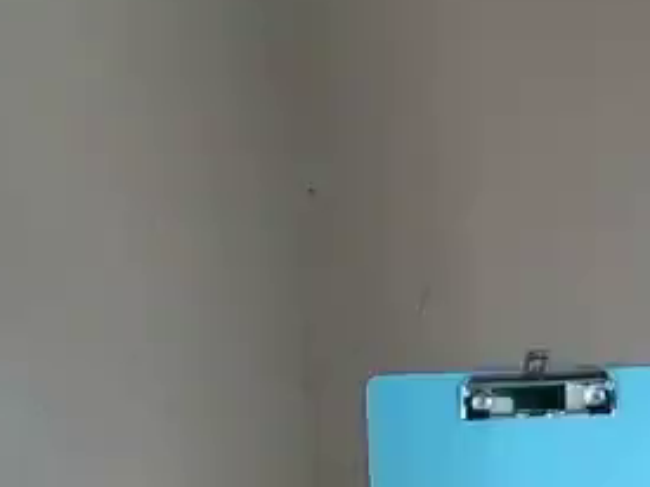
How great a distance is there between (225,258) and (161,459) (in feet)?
0.450

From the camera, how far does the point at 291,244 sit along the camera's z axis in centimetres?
59.0

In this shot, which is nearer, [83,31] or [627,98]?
[627,98]

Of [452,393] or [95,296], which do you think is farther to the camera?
[95,296]

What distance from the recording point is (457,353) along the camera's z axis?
1.890ft

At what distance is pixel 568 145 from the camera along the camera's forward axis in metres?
0.567

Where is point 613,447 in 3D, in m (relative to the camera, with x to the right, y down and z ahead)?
(0.182, 0.129, 0.552)

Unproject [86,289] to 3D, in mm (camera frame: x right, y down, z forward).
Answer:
(-150, 31, 608)

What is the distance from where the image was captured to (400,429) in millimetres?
571

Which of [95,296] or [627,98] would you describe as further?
[95,296]

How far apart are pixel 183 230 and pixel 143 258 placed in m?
0.032

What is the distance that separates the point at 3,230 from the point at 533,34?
1.167ft

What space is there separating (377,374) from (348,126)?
0.515 ft

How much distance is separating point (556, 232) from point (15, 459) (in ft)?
1.244

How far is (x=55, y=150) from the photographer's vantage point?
0.611 meters

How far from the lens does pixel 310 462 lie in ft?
1.924

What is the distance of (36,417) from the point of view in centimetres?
61.1

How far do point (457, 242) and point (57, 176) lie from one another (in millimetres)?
255

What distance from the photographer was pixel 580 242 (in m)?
0.568

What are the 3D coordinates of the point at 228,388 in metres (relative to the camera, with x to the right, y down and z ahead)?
(-0.061, 0.094, 0.595)

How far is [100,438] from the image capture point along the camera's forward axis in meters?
0.605
